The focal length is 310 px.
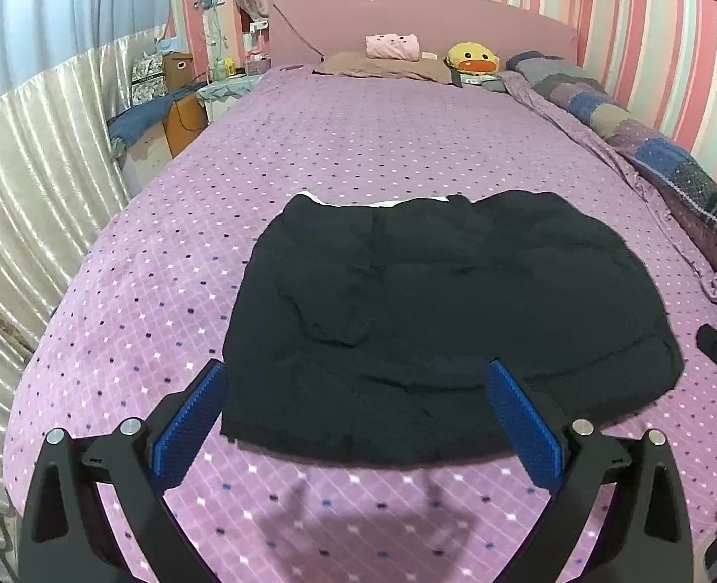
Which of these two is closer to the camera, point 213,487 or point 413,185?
point 213,487

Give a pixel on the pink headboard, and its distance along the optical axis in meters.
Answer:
[421,23], 1.146 meters

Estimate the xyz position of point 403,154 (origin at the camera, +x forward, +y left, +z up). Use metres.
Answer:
(0.595, -0.093, 0.281)

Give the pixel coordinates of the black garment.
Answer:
[436, 316]

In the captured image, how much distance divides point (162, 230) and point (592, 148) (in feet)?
3.798

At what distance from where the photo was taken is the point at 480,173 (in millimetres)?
556

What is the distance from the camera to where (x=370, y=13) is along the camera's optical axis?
113.7 cm

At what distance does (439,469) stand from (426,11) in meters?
1.841

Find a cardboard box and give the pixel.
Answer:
(177, 71)

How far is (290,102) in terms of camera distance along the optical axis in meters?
0.864

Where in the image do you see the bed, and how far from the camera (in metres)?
(355, 165), 0.559 metres

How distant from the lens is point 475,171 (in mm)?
559

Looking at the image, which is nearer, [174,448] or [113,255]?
[174,448]

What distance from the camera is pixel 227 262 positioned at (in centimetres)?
38.6

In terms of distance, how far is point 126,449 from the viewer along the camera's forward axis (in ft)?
0.177

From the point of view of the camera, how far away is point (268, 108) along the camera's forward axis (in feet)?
2.727

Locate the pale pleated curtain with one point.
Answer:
(17, 195)

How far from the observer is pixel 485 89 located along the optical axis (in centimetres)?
112.9

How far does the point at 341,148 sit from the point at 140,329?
51.7 cm

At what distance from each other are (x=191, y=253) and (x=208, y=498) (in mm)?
325

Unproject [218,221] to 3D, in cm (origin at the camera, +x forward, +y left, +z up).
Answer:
(44.4, 21.8, 10.7)

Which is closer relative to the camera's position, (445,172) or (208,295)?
(208,295)
